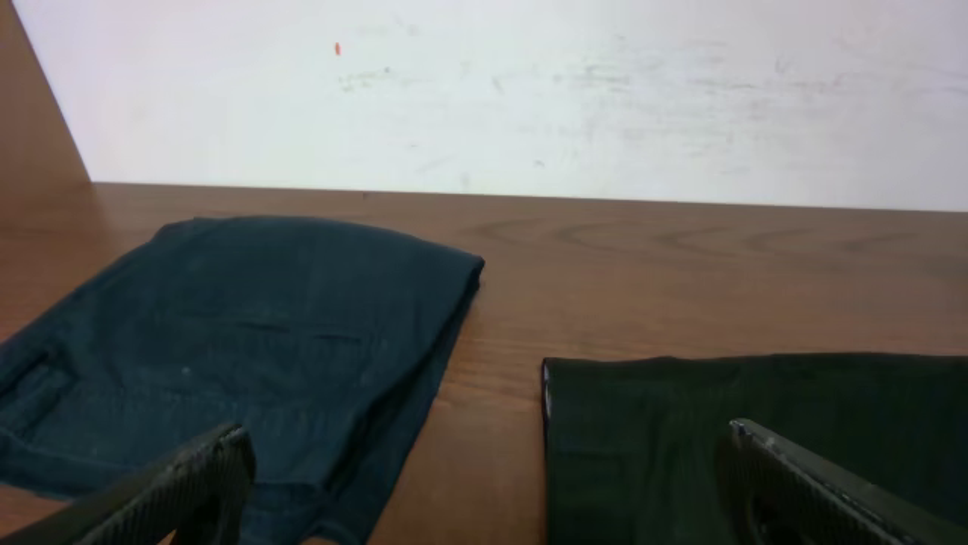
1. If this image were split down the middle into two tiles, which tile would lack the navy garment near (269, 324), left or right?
Right
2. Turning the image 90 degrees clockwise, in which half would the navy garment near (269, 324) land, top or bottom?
Top
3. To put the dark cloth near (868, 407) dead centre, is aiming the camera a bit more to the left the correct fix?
No
